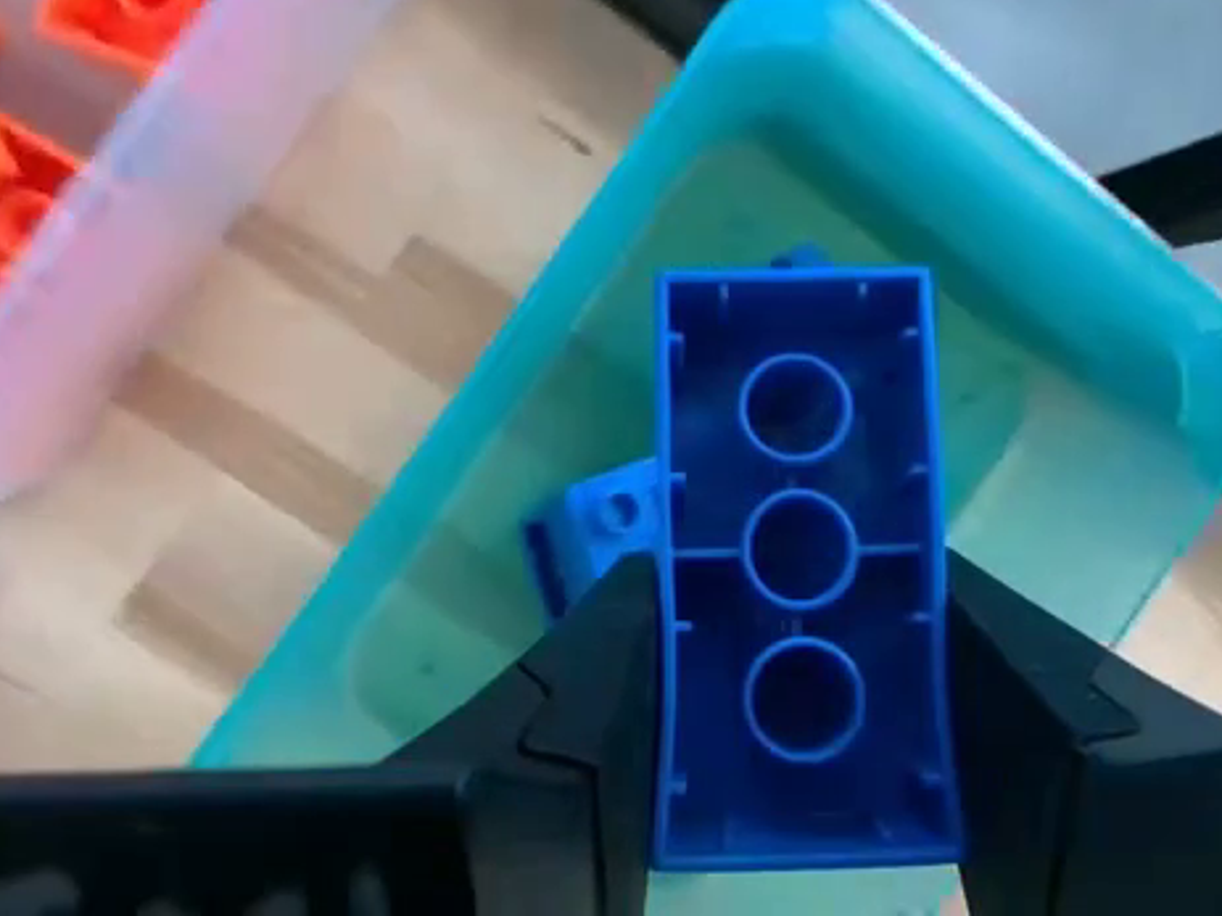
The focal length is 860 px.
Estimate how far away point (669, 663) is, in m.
0.091
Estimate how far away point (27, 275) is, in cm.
13.0
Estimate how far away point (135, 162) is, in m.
0.137
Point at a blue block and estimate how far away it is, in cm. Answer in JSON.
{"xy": [806, 772], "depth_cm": 8.8}
